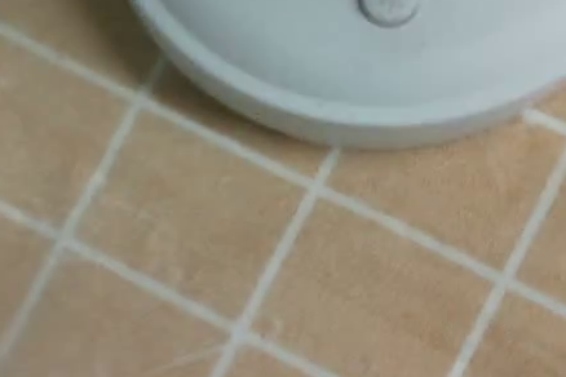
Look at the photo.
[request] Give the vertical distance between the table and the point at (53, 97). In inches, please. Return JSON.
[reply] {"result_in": 0.0}
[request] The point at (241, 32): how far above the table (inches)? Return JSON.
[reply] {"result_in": 1.2}
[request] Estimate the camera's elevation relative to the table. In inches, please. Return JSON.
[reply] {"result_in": 11.0}
